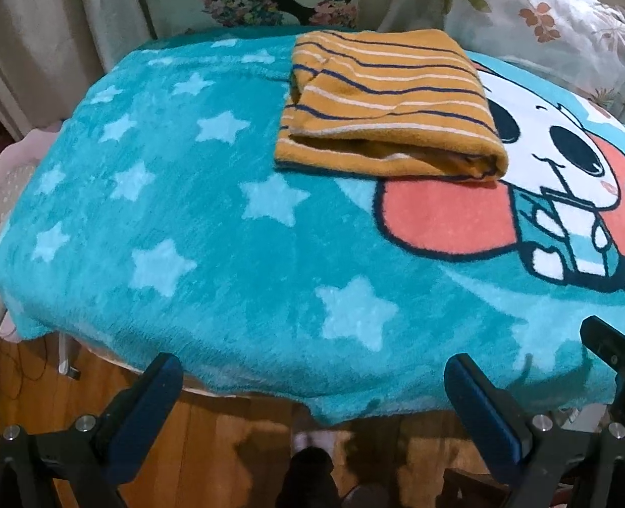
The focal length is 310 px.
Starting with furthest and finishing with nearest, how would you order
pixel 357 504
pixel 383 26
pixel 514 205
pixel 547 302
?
pixel 357 504 → pixel 383 26 → pixel 514 205 → pixel 547 302

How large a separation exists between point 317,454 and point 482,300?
706 mm

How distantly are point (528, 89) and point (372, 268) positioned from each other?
1.407 feet

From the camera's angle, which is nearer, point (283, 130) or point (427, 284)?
point (427, 284)

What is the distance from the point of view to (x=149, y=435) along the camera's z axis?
2.91 inches

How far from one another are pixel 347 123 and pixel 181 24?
42.9 centimetres

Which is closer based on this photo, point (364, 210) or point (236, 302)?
point (236, 302)

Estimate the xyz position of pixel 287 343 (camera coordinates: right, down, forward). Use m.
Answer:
(-0.016, 0.057, 0.194)

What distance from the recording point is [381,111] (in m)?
0.241

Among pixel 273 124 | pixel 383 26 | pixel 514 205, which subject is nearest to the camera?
pixel 514 205

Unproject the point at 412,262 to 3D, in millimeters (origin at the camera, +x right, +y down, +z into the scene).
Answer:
(72, 6, 217)

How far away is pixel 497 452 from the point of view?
0.201 feet

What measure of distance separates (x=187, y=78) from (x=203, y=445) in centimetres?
92.5

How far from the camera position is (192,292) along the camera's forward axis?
0.688 ft

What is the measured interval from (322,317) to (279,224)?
0.079m

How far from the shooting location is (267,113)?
0.298 metres

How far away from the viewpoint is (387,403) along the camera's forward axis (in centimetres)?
19.8

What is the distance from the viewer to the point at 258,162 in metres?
0.266

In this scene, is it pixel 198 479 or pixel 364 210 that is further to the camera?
pixel 198 479

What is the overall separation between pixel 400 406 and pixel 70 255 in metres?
0.312

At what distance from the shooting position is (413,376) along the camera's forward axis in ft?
0.610

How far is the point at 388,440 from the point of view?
753 millimetres

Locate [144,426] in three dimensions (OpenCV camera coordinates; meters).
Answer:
(-0.051, 0.051, 0.072)
